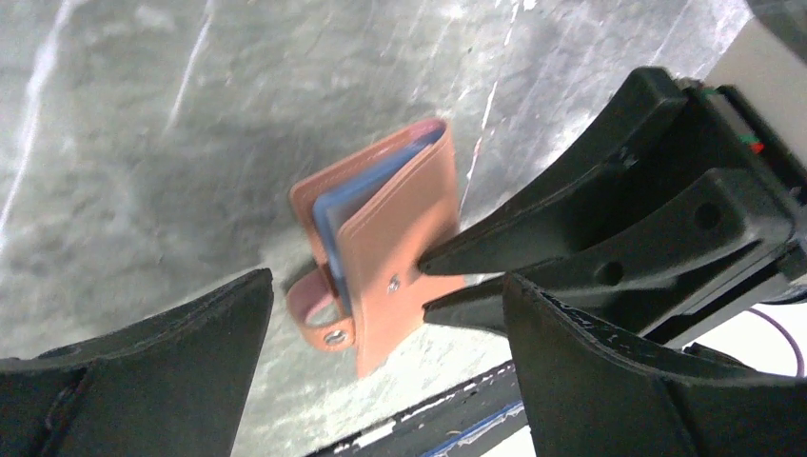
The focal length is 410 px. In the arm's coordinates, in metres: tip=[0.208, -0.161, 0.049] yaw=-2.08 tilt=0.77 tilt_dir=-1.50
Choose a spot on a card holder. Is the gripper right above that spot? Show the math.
Card holder: at (404, 221)
Where the gripper would land: (368, 266)
Error right in the picture: about 0.021 m
Error up in the picture: about 0.011 m
Picture right, in the arm's axes = (cos(yaw), sin(yaw)) = (cos(-2.08), sin(-2.08)) = (-0.487, -0.873)
Picture up, in the arm's axes = (-sin(yaw), cos(yaw)) = (0.873, -0.487)
Move = error right * picture right + error up * picture up = 0.021 * (-0.487, -0.873) + 0.011 * (0.873, -0.487) = (-0.001, -0.024) m
New position = tip + move = (0.208, -0.161) + (-0.001, -0.024) = (0.207, -0.185) m
Distance to move = sqrt((-0.001)^2 + (-0.024)^2) = 0.024 m
Lined up (within 0.02 m)? 0.024 >= 0.02, so no
